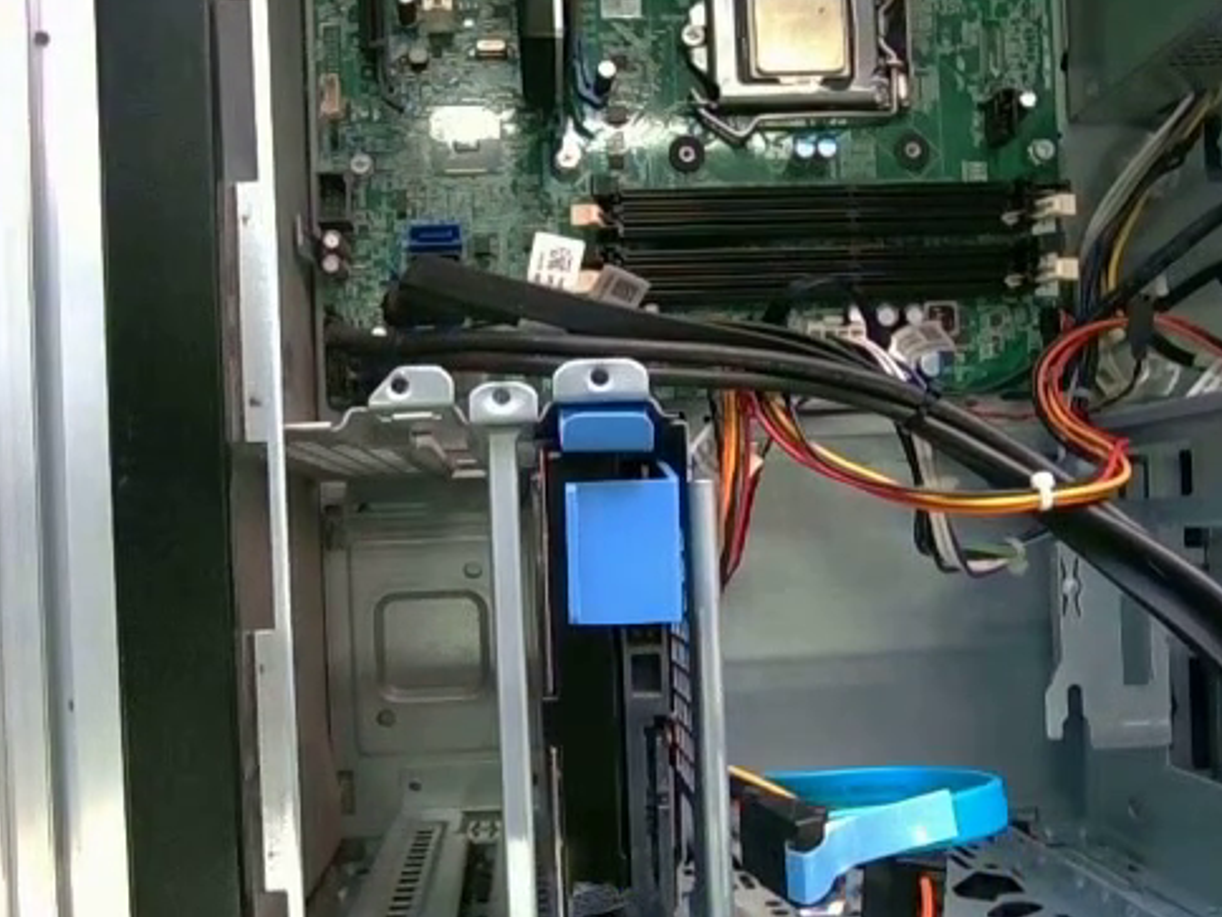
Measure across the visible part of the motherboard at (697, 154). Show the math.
Physical span ≈ 24.2 cm
Opposite edges: (316, 154), (1059, 154)
Span in pixels = 1059 − 316 = 743 px
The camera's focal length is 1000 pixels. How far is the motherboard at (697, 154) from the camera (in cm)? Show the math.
Depth = focal length × physical span / span in pixels = 1000 × 24.2 / 743 = 32.6 cm
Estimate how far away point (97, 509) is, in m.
0.331
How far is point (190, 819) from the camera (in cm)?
16.1
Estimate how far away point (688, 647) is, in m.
0.190
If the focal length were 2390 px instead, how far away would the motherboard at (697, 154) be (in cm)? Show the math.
Depth = focal length × physical span / span in pixels = 2390 × 24.2 / 743 = 77.8 cm
